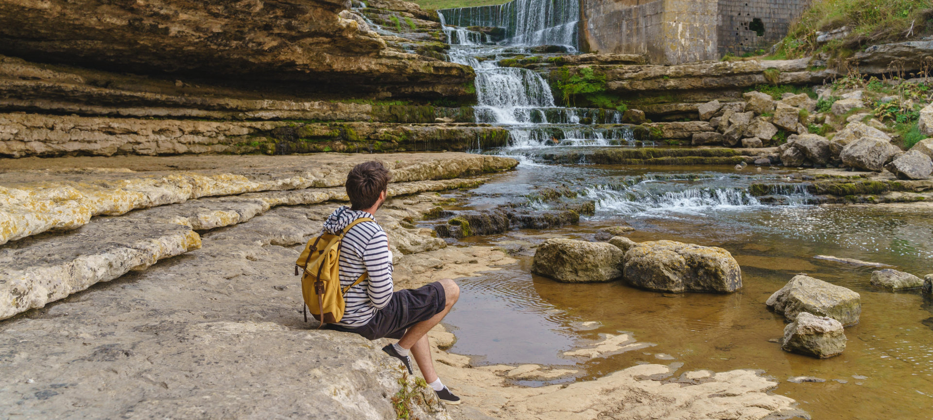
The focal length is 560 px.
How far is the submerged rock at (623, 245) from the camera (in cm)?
566.0
